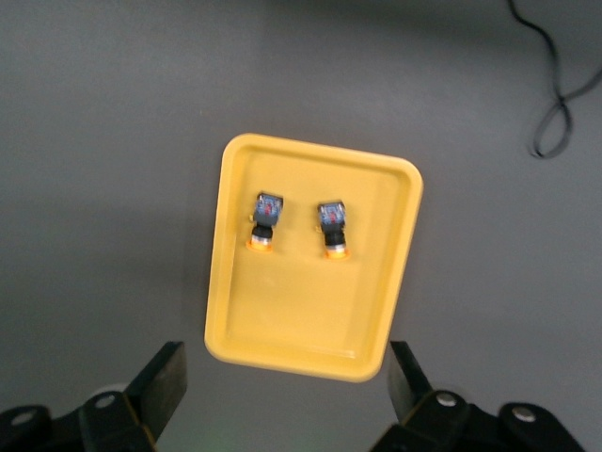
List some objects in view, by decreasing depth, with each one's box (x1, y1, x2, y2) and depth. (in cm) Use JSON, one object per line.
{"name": "yellow plastic tray", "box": [205, 134, 422, 381], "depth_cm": 55.6}
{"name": "small toy figure", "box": [318, 201, 349, 259], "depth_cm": 49.0}
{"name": "small toy figure", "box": [247, 192, 283, 252], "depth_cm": 48.6}

